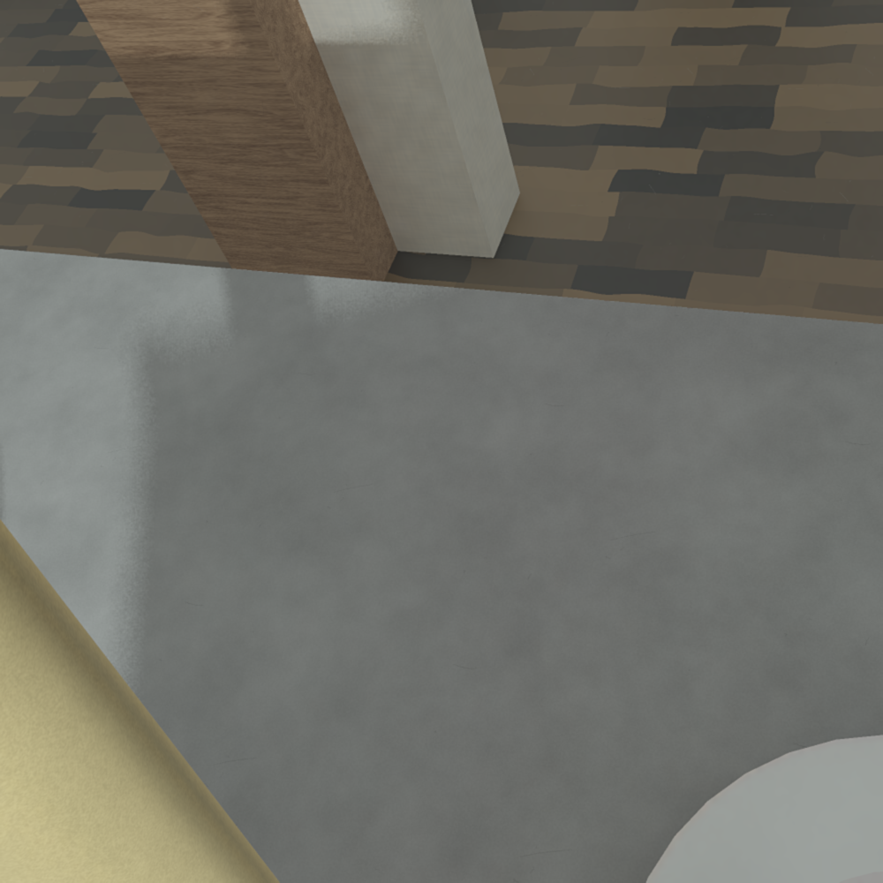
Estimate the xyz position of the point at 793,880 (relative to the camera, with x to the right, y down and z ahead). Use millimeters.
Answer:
(133, 166, 405)

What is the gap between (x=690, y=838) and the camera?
41.1 cm

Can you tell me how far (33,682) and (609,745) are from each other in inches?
14.08

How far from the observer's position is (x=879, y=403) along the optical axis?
522mm

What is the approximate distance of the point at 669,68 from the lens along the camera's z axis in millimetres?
2081

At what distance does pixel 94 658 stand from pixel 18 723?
0.069 ft

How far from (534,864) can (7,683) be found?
0.348 metres

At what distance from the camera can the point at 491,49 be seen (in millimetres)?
2262

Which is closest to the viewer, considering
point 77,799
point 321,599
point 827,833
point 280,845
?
point 77,799

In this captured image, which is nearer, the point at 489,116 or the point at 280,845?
the point at 280,845

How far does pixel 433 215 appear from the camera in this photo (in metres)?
1.860

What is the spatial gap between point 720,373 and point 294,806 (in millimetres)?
299

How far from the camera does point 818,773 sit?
41.5cm

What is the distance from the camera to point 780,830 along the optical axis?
41.1cm

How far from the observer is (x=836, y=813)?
410 millimetres

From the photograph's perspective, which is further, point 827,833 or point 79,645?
point 827,833

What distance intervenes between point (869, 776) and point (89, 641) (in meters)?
0.345

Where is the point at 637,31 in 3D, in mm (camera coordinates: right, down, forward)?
(397, -832, 2172)

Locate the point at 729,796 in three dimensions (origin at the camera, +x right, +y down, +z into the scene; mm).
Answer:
(112, 138, 416)

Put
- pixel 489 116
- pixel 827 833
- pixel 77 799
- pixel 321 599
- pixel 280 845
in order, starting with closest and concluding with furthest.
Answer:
pixel 77 799, pixel 827 833, pixel 280 845, pixel 321 599, pixel 489 116

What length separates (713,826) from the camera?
41.2cm

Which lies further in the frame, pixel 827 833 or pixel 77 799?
pixel 827 833

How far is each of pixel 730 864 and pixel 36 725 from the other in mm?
336
